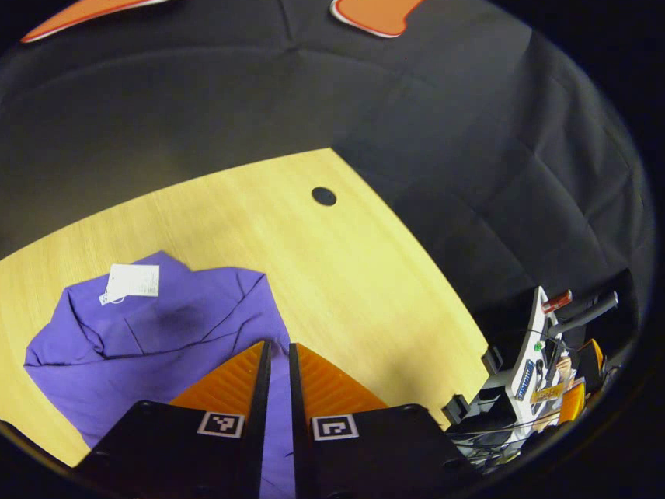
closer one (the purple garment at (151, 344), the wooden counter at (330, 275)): purple garment
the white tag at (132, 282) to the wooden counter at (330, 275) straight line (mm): 351
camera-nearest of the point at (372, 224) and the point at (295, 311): point at (295, 311)
